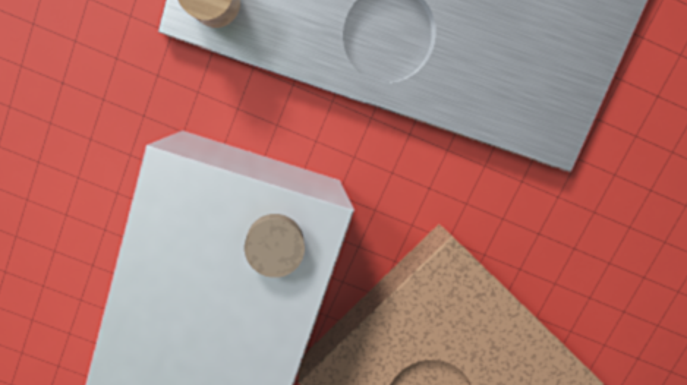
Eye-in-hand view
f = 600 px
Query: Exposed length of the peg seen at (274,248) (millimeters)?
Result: 8 mm
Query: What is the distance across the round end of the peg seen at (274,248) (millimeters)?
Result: 17 mm
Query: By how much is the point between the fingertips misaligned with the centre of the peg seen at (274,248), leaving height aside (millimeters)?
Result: 30 mm
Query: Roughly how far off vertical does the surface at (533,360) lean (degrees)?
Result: 90°
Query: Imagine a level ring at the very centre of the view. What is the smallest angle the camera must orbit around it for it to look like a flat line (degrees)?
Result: 79°
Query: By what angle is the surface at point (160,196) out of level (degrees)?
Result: 0°
